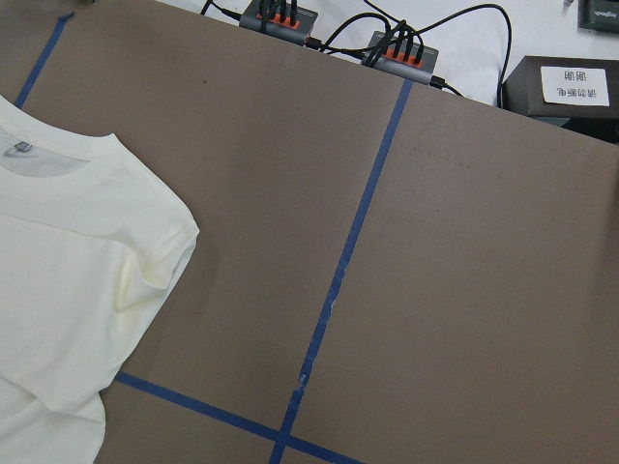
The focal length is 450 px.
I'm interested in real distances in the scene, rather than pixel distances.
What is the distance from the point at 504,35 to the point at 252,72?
1.232 feet

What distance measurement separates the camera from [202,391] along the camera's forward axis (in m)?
0.434

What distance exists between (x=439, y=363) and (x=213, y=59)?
1.345 feet

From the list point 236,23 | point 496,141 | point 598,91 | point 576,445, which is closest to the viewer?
point 576,445

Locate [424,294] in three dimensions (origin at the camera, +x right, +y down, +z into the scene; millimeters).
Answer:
(115, 65, 454)

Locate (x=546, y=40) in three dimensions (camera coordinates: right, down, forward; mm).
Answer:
(335, -270, 632)

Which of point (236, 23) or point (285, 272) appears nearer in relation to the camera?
point (285, 272)

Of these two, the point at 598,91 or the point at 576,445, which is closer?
the point at 576,445

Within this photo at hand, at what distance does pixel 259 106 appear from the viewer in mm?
498

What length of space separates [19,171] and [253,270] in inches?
10.87

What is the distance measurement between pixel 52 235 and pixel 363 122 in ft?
1.149

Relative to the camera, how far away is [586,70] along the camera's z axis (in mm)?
546

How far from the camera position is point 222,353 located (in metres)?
0.442

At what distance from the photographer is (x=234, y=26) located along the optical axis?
518 millimetres

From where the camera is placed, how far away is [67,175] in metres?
0.480

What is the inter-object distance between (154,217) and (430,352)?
314 mm

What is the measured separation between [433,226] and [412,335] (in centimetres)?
11.5

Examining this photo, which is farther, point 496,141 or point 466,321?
point 496,141

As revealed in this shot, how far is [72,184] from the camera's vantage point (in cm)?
47.8

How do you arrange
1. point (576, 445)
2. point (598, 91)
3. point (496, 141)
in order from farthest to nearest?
point (598, 91)
point (496, 141)
point (576, 445)

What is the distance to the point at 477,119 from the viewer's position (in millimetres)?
494

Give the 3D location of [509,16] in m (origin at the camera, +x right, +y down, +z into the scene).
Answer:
(0.284, -0.306, 0.638)

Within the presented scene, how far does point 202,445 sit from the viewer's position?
0.423 metres
